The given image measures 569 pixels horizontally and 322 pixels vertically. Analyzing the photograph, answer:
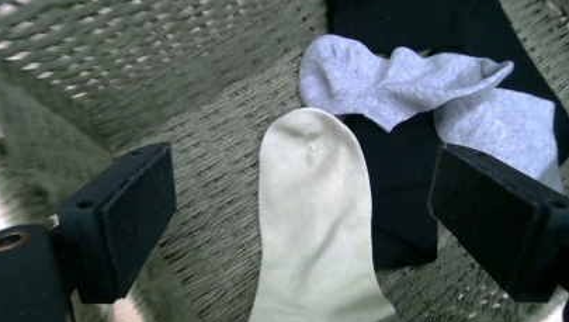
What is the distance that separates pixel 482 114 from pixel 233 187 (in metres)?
0.181

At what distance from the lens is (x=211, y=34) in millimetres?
229

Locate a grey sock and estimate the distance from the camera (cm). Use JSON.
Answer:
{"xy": [399, 83], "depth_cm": 20.8}

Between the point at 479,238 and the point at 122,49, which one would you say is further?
the point at 122,49

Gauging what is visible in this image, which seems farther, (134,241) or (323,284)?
(323,284)

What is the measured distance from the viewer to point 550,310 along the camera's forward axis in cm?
22.1

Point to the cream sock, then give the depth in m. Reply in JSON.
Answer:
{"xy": [312, 221], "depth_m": 0.208}

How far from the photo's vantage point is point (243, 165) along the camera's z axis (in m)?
0.226

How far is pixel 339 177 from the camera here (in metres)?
0.212

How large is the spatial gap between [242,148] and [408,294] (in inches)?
6.27

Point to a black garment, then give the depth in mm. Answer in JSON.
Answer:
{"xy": [399, 193], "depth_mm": 217}

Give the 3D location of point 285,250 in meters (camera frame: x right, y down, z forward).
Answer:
(0.001, 0.061, 0.207)

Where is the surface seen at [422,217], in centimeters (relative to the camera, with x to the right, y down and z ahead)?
(9.6, 3.9, 21.3)

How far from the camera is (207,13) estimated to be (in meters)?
0.207

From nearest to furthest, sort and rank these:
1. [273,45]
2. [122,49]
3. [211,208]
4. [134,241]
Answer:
[134,241], [122,49], [211,208], [273,45]

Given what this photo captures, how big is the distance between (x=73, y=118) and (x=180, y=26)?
0.091 meters

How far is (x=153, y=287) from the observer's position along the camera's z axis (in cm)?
15.8

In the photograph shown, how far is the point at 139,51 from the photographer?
0.201 metres

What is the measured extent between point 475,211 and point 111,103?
236 millimetres

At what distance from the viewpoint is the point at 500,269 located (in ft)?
0.240
